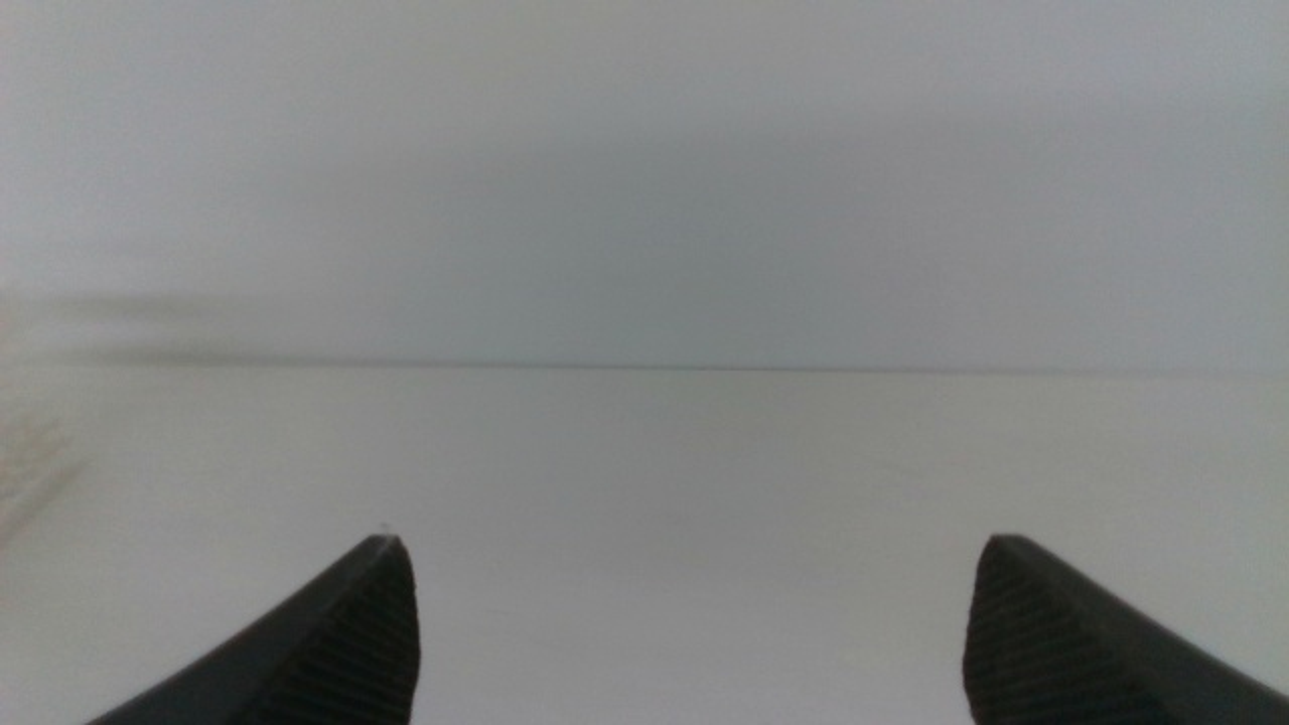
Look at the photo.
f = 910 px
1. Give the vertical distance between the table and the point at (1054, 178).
About 13.5cm
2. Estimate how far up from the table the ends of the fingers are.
About 27.9cm
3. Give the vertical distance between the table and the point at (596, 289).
About 6.1cm
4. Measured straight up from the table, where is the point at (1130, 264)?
About 8.0cm
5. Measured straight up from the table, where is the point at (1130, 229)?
About 10.3cm
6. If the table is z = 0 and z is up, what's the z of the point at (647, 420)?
About 0.0cm
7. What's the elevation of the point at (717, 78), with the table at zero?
About 20.4cm
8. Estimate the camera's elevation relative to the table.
About 37.3cm
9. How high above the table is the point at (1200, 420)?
About 0.0cm
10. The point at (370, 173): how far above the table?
About 15.2cm
